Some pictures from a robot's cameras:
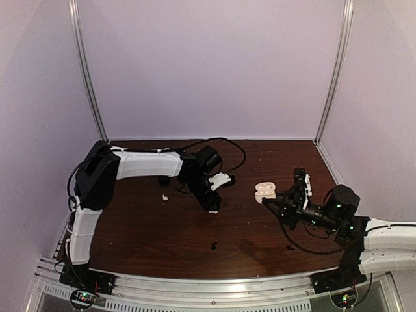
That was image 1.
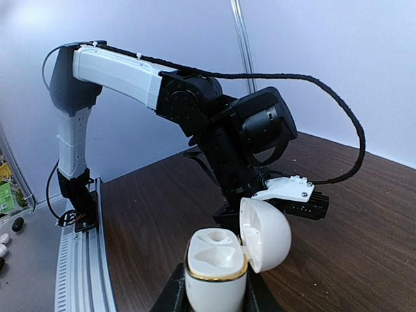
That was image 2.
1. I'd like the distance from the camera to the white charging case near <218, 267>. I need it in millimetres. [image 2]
70
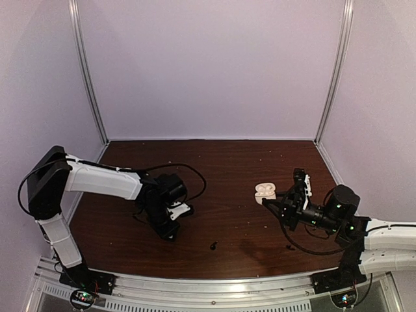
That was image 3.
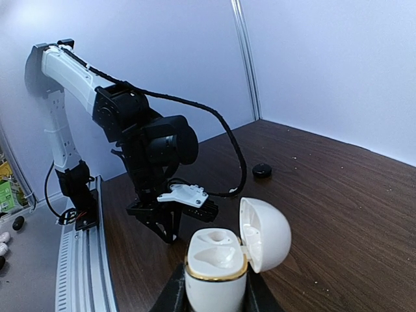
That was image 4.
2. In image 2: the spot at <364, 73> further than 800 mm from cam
No
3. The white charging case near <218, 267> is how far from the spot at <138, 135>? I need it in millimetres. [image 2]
760
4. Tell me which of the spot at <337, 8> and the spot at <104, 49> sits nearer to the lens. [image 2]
spot at <104, 49>
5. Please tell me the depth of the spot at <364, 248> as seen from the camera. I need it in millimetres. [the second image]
276
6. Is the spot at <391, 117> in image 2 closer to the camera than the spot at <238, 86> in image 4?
Yes
